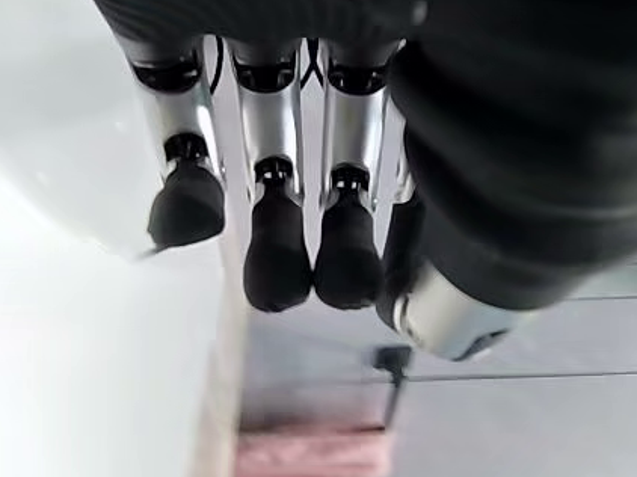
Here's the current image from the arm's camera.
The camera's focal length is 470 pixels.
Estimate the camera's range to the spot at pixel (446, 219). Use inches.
~3.0 in.
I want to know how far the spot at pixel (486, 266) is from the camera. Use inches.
~3.4 in.
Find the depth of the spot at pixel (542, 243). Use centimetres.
~6.6 cm.
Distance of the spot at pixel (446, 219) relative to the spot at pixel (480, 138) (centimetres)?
~1.9 cm.
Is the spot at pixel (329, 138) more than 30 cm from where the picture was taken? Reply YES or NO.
NO.
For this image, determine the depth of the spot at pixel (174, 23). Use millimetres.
~83 mm.
